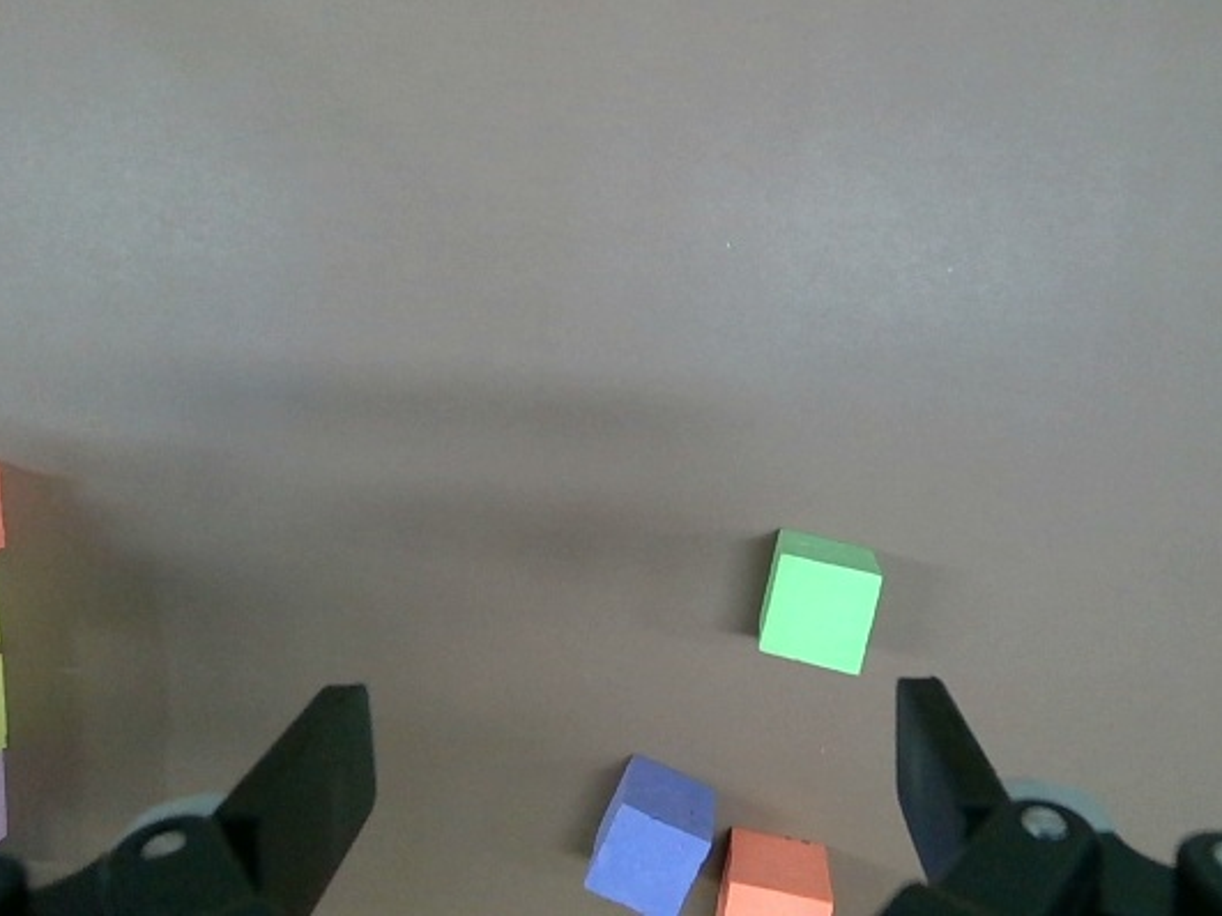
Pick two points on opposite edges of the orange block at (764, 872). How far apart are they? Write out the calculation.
True size: about 6.5 cm
Opposite edges: (726, 872), (827, 872)
Size in the image = 827 - 726 = 101 px
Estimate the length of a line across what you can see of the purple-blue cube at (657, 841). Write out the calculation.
True size: about 6.3 cm
Opposite edges: (603, 817), (702, 861)
Size in the image = sqrt((702 - 603)^2 + (861 - 817)^2) = 108 px
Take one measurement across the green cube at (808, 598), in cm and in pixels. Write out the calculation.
True size: about 6.2 cm
Opposite edges: (767, 588), (872, 614)
Size in the image = sqrt((872 - 767)^2 + (614 - 588)^2) = 108 px
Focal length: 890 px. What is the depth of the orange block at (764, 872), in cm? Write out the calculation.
Distance from the camera = focal length * true size / size in the image = 890 * 6.5 / 101 = 57.3 cm
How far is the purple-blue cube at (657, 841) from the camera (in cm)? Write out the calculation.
Distance from the camera = focal length * true size / size in the image = 890 * 6.3 / 108 = 51.9 cm
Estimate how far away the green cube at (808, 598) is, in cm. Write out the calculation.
Distance from the camera = focal length * true size / size in the image = 890 * 6.2 / 108 = 51.1 cm
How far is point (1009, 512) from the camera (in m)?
0.557
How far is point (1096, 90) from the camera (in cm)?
53.7
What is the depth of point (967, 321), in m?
0.550
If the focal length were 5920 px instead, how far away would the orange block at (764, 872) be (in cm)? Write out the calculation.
Distance from the camera = focal length * true size / size in the image = 5920 * 6.5 / 101 = 381.0 cm
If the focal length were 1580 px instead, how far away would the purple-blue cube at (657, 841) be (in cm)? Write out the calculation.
Distance from the camera = focal length * true size / size in the image = 1580 * 6.3 / 108 = 92.2 cm
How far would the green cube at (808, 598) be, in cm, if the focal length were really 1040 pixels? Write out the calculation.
Distance from the camera = focal length * true size / size in the image = 1040 * 6.2 / 108 = 59.7 cm
